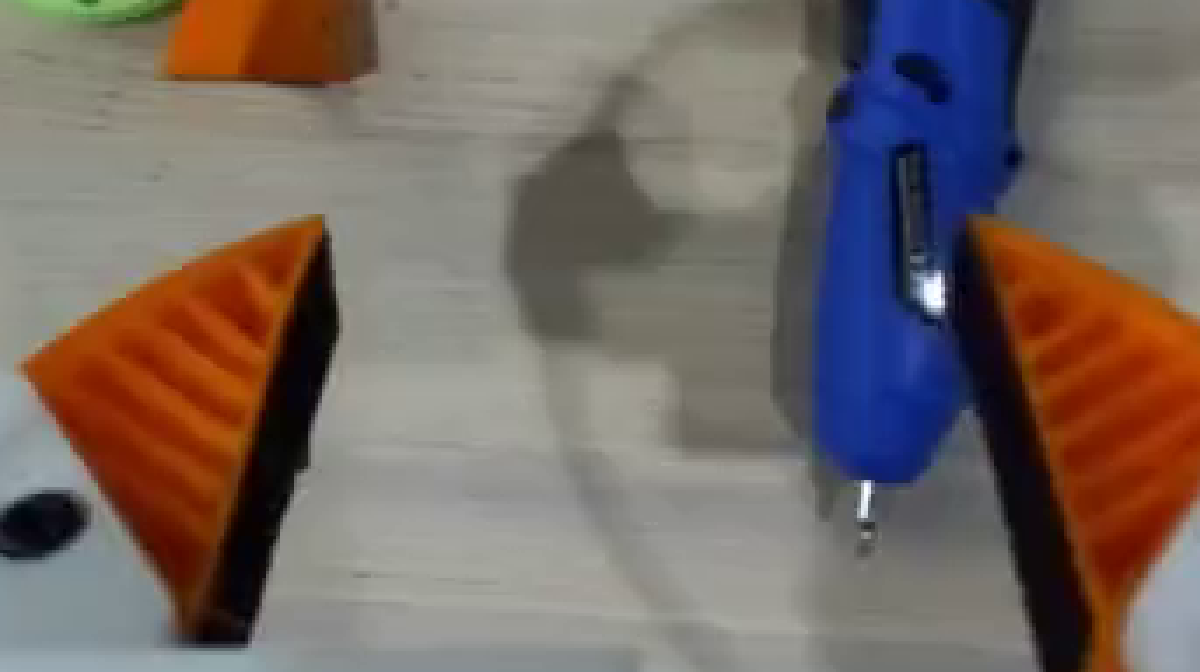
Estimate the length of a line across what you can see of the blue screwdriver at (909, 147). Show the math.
Actual size ≈ 5.4 cm
Endpoints: (828, 140), (1020, 157)
Size in pixels = sqrt((1020 - 828)^2 + (157 - 140)^2) = 193 px
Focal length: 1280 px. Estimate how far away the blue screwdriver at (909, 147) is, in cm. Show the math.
Distance = focal length * actual size / size in pixels = 1280 * 5.4 / 193 = 35.8 cm
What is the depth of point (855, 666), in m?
0.399
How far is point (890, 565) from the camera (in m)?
0.396
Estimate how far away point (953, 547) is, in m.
0.394
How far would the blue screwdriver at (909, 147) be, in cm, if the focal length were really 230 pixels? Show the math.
Distance = focal length * actual size / size in pixels = 230 * 5.4 / 193 = 6.4 cm
